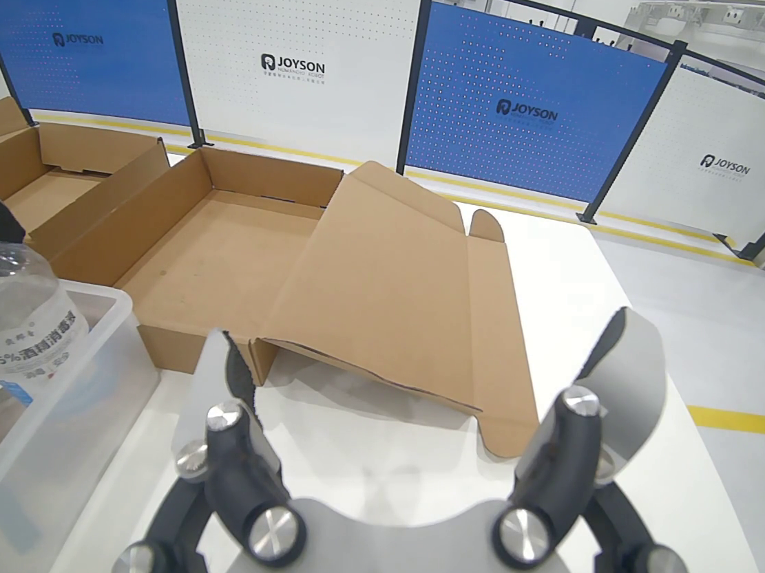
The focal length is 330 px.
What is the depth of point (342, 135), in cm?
227.6
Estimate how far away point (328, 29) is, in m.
1.842
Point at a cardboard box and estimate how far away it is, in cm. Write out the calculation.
Location: (376, 285)
Edge pixels: (101, 221), (521, 331)
Apparent size = √((521 - 101)² + (331 - 221)²) = 434 px
Real size ≈ 48.2 cm
Depth = focal length · real size / apparent size = 330 · 48.2 / 434 = 36.6 cm
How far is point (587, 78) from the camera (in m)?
1.884
